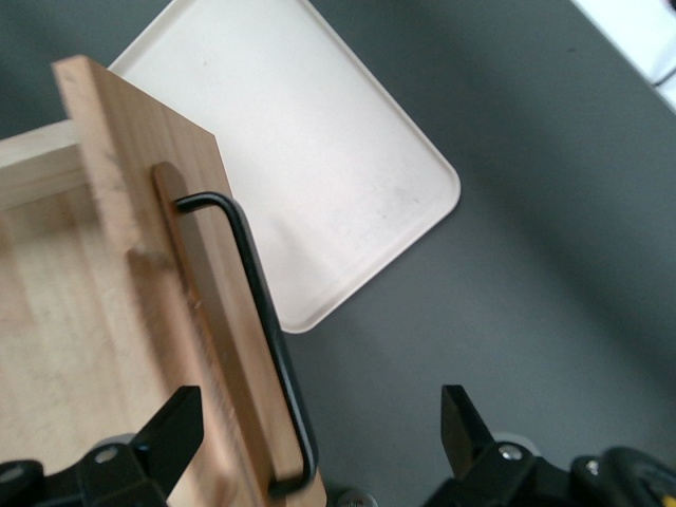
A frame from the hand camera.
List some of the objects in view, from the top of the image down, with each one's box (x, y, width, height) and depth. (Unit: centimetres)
1. white plastic tray: [111, 0, 348, 333]; 46.7 cm
2. wooden drawer: [0, 57, 325, 450]; 26.2 cm

